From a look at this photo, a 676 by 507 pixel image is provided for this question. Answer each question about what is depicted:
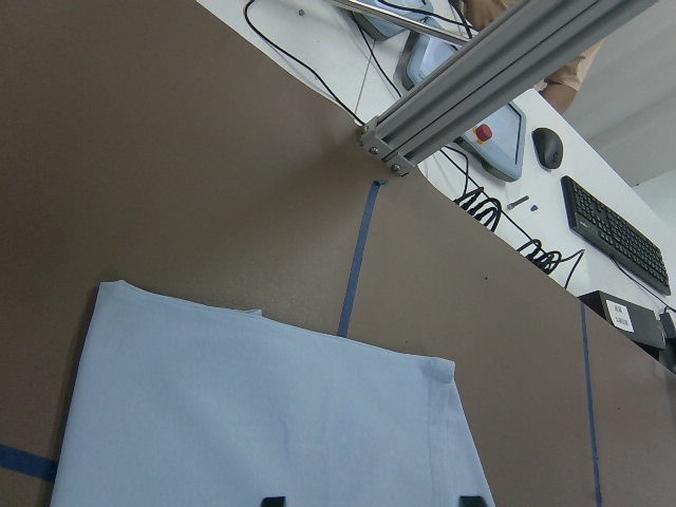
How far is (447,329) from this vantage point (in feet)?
1.685

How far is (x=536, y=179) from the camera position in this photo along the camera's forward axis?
1.027 metres

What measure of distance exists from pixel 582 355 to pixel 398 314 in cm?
34.8

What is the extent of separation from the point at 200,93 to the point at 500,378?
0.421 m

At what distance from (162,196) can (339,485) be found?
0.830 feet

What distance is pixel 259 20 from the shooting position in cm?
67.4

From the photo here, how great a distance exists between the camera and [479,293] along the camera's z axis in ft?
1.879

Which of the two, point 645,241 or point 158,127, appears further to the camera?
point 645,241

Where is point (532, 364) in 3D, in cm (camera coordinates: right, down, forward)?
(23.3, 13.0, 58.9)

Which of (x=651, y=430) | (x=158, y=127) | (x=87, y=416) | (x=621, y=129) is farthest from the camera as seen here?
(x=621, y=129)

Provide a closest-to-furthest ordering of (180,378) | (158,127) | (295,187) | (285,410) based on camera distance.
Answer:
(180,378) < (285,410) < (158,127) < (295,187)

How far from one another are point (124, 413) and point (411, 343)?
26.7 cm

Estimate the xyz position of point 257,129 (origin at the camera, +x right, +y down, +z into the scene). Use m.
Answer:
(-0.074, -0.116, 0.450)

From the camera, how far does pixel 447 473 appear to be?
0.437 metres

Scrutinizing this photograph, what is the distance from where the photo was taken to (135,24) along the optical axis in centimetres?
40.9

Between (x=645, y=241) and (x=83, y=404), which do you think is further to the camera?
(x=645, y=241)

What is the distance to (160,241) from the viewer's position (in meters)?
0.352

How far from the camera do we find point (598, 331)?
72.9cm

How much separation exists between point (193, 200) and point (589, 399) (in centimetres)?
56.2

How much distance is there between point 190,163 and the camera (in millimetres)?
392

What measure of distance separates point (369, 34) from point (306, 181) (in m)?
0.484

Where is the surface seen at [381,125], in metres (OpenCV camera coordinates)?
(0.045, -0.136, 0.508)

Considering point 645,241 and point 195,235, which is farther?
point 645,241
